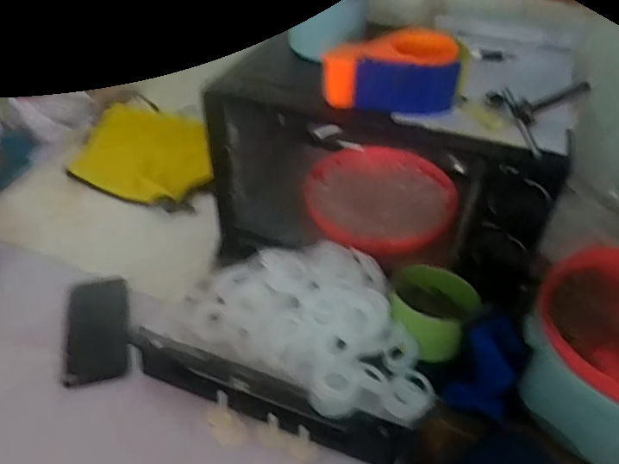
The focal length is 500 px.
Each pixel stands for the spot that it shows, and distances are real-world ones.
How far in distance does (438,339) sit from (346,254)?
0.151 metres

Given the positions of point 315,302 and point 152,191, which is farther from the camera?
point 152,191

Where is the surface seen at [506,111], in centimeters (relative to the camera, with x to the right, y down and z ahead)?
(22.2, -13.5, 56.6)

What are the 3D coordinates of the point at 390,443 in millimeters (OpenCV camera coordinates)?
(87, 227, 540)

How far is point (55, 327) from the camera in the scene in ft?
2.130

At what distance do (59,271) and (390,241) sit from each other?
19.31 inches

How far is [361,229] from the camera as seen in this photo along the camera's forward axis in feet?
2.384

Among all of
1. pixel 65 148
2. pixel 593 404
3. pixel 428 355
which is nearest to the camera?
pixel 593 404

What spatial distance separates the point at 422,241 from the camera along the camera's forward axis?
2.316ft

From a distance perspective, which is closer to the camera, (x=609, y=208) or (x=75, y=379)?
(x=75, y=379)

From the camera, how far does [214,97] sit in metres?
0.639

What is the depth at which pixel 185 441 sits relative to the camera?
0.552m

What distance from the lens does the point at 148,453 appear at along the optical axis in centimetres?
54.0

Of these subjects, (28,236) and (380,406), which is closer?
(380,406)

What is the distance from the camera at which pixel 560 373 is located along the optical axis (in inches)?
20.93

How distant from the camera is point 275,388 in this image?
0.552 m

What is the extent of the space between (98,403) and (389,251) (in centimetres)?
42.0

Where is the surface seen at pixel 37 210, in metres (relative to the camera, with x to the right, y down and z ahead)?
(-0.476, -0.037, 0.880)

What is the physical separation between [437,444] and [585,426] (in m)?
0.166

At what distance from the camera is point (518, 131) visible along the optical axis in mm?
545

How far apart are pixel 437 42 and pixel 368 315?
0.325m

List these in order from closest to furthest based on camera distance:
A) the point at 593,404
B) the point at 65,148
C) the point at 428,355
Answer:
the point at 593,404, the point at 428,355, the point at 65,148

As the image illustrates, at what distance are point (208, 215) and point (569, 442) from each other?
1.999ft
